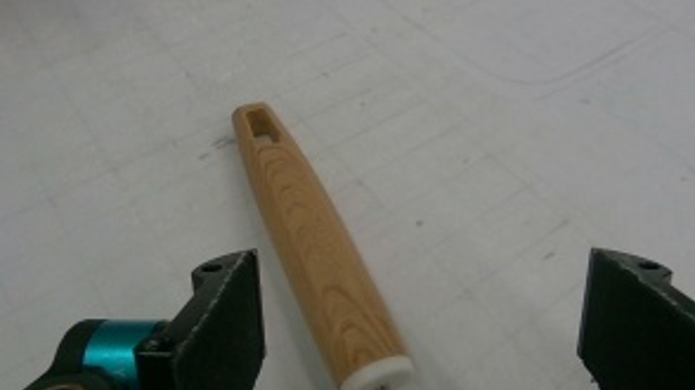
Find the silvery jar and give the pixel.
I can't spot any silvery jar.

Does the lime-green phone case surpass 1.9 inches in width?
This photo doesn't show any lime-green phone case.

